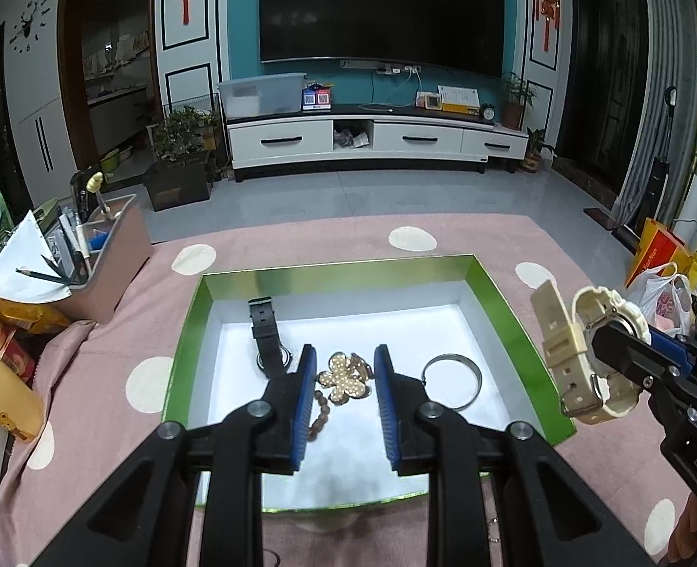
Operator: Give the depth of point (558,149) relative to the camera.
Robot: 82.3 inches
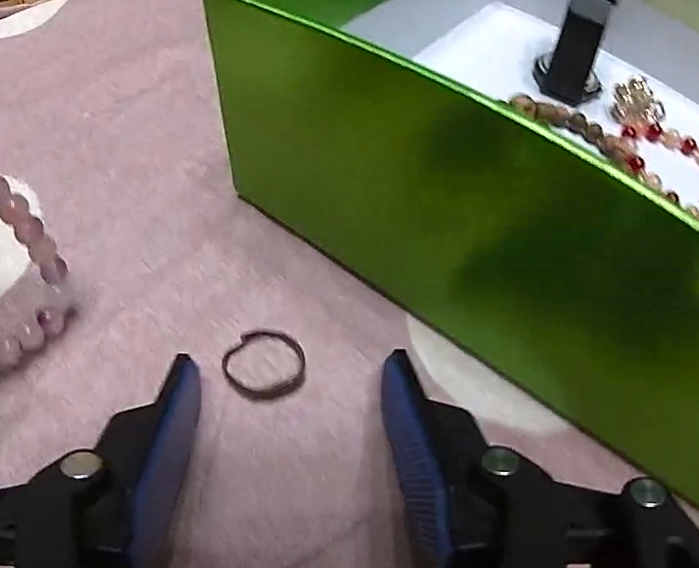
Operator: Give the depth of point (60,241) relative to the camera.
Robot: 5.9 inches
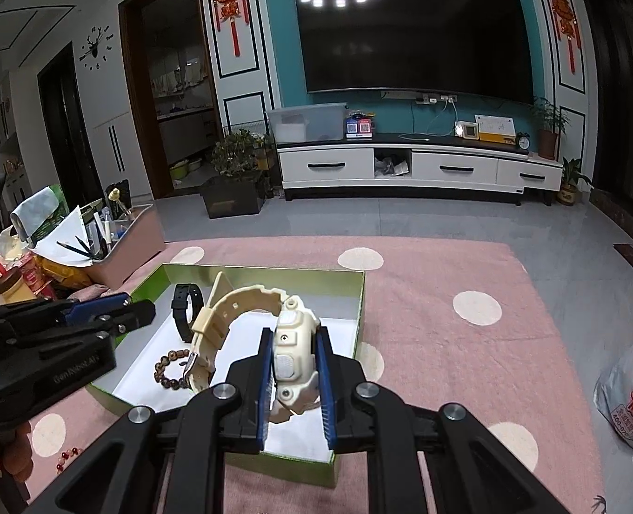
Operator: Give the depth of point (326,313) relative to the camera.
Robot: 13.6 inches
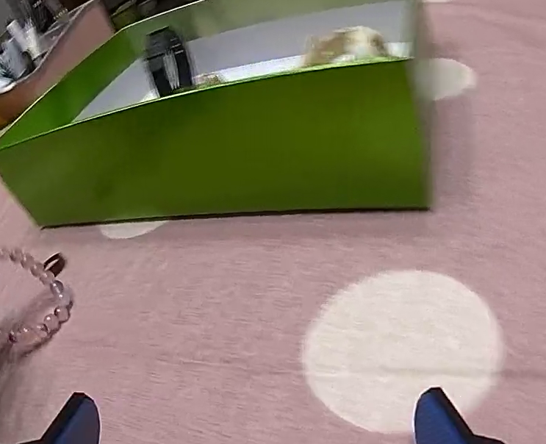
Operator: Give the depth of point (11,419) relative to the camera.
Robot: 7.2 inches
